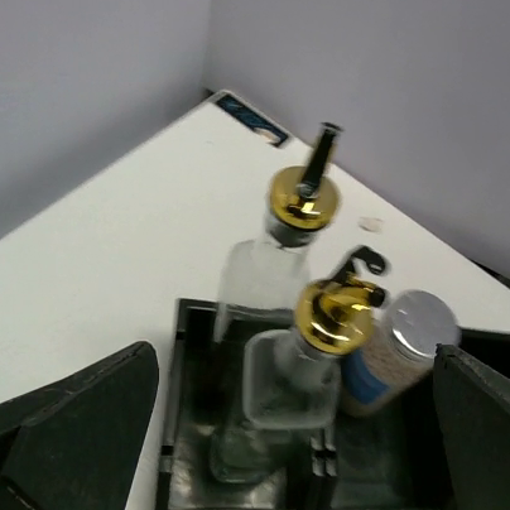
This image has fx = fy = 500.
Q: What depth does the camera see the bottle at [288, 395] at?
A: Around 26.6 cm
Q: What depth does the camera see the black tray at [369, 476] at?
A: Around 45.5 cm
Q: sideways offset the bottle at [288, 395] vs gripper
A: 0.7 cm left
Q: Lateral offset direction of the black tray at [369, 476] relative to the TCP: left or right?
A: Right
